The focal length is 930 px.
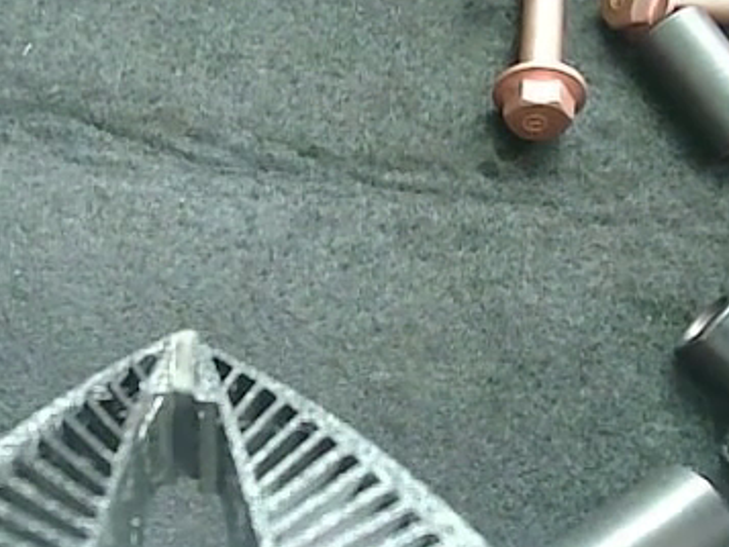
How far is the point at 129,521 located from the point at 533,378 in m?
0.110

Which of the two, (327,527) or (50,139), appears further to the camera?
(50,139)

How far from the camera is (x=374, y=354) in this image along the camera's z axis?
18.8cm

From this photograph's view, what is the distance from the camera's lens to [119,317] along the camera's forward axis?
17.8 centimetres

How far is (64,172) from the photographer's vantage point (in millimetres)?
187

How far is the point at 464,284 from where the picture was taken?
7.86 inches

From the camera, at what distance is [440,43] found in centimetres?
22.4

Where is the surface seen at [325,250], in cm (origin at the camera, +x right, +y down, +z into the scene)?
(-0.8, -0.5, 19.4)

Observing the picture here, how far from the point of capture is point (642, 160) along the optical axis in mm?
224

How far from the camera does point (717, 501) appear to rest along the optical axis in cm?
18.2

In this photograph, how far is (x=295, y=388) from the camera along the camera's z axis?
18.0 cm

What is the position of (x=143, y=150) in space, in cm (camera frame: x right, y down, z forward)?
(-4.7, -2.6, 19.4)

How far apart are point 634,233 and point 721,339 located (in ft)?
0.098

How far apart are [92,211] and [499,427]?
0.093 m

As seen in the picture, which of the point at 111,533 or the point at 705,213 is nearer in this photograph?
the point at 111,533

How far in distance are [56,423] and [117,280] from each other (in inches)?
3.16

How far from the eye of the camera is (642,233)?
21.6 centimetres

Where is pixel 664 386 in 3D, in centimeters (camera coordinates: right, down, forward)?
(6.2, 2.3, 20.2)

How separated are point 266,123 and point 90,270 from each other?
0.052 meters

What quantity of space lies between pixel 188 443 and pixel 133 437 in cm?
1.5

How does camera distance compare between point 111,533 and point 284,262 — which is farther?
point 284,262
